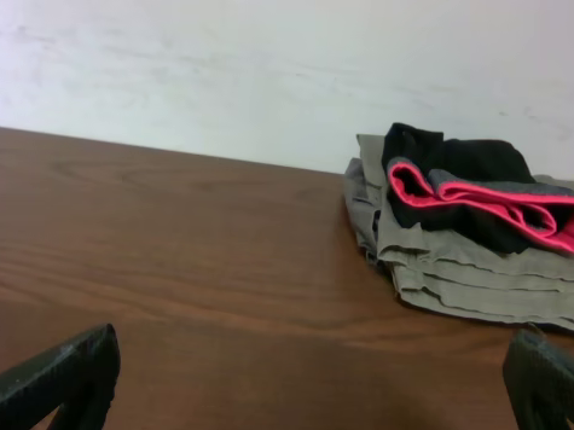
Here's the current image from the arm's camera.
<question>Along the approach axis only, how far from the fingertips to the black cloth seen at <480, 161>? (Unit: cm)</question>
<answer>Roughly 36.7cm.</answer>
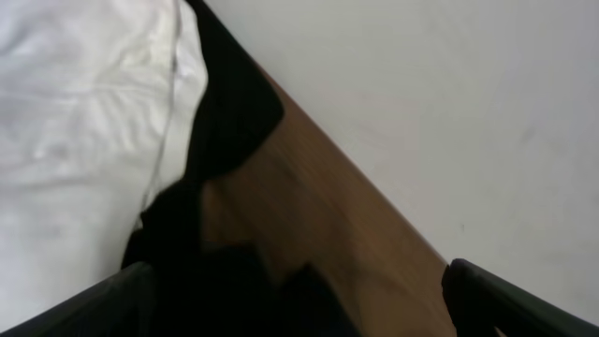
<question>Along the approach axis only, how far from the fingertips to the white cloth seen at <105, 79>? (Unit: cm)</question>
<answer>Roughly 12.1cm.</answer>
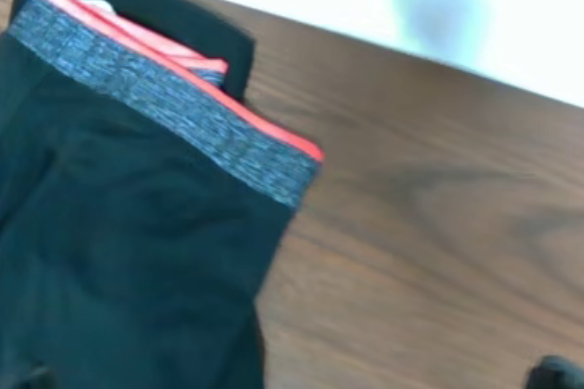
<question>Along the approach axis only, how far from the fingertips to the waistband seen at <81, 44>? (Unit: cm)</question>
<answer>Roughly 28.2cm.</answer>
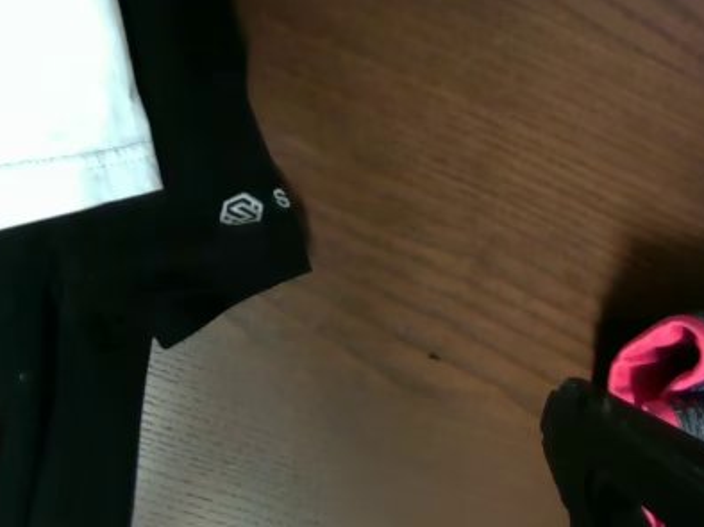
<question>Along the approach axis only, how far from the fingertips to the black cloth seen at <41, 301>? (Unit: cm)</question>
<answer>Roughly 12.7cm.</answer>
